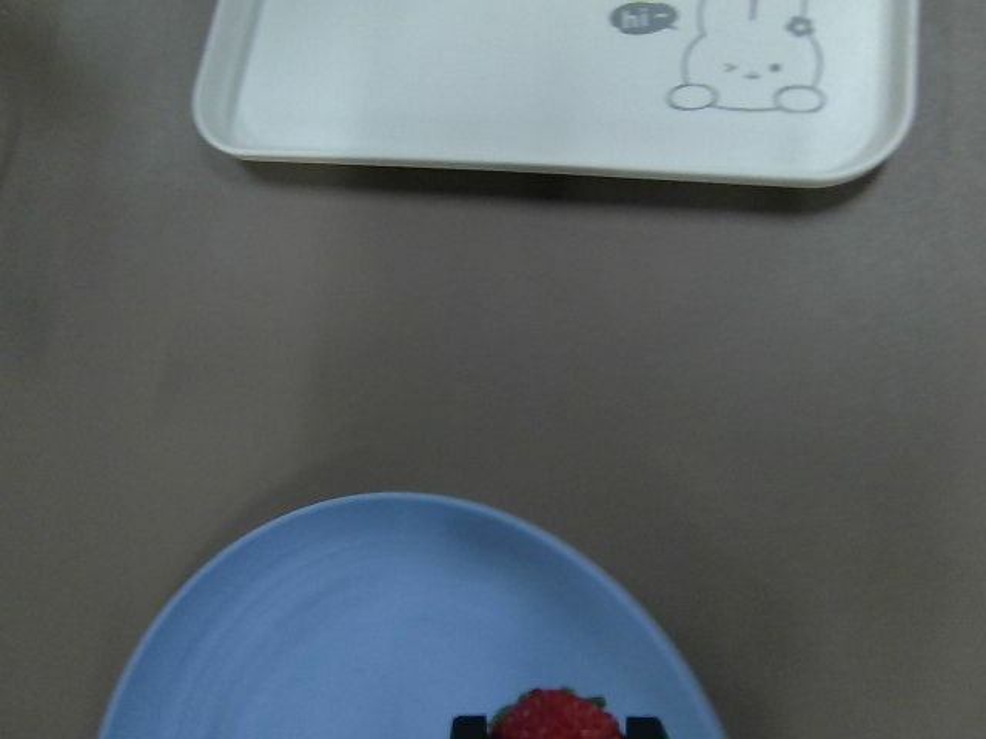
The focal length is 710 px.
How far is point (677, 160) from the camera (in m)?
0.282
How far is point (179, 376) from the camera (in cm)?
31.6
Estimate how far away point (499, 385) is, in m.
0.282
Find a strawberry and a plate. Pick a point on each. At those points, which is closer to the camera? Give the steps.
Strawberry: at (546, 715), depth ≈ 14.7 cm
Plate: at (710, 91), depth ≈ 28.7 cm
Depths: 14.7 < 28.7
Answer: strawberry
